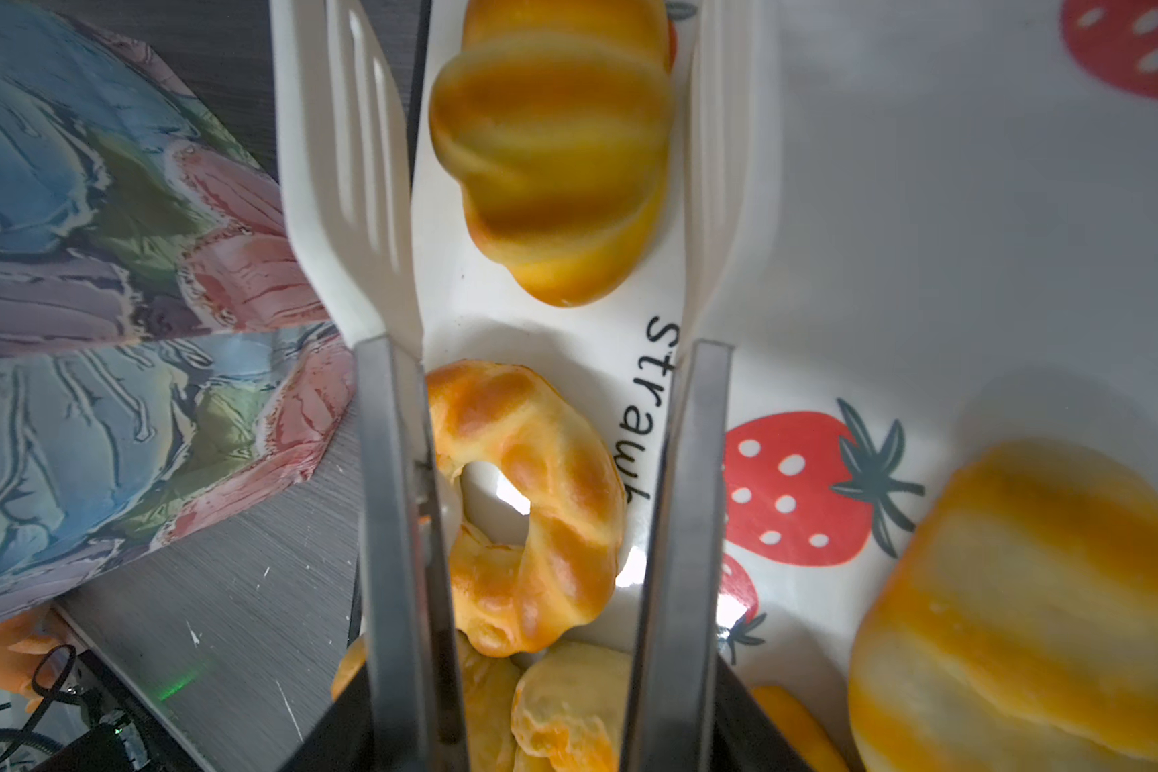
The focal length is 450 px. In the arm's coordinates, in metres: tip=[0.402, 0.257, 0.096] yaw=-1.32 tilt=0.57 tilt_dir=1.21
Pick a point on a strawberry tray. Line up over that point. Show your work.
Strawberry tray: at (907, 210)
Where the gripper would land: (623, 517)
Error right in the picture: about 0.067 m
Error up in the picture: about 0.086 m
Picture right, in the arm's axes = (cos(yaw), sin(yaw)) = (cos(-1.32), sin(-1.32)) = (0.248, -0.969)
Picture up, in the arm's axes = (-sin(yaw), cos(yaw)) = (0.969, 0.248)
Move = error right * picture right + error up * picture up = 0.067 * (0.248, -0.969) + 0.086 * (0.969, 0.248) = (0.100, -0.044) m
Target = tip + move = (0.402, 0.257) + (0.100, -0.044) = (0.502, 0.213) m
Distance to move = sqrt(0.100^2 + (-0.044)^2) = 0.109 m
Lined up before moving (within 0.02 m)? 0.109 >= 0.02, so no
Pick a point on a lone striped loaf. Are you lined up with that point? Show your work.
Lone striped loaf: at (551, 133)
Where the gripper would land: (623, 517)
Error right in the picture: about -0.014 m
Error up in the picture: about 0.104 m
Picture right, in the arm's axes = (cos(yaw), sin(yaw)) = (cos(-1.32), sin(-1.32)) = (0.248, -0.969)
Picture up, in the arm's axes = (-sin(yaw), cos(yaw)) = (0.969, 0.248)
Move = error right * picture right + error up * picture up = -0.014 * (0.248, -0.969) + 0.104 * (0.969, 0.248) = (0.097, 0.039) m
Target = tip + move = (0.402, 0.257) + (0.097, 0.039) = (0.499, 0.296) m
Distance to move = sqrt(0.097^2 + 0.039^2) = 0.105 m
Lined up (within 0.02 m)? 0.105 >= 0.02, so no
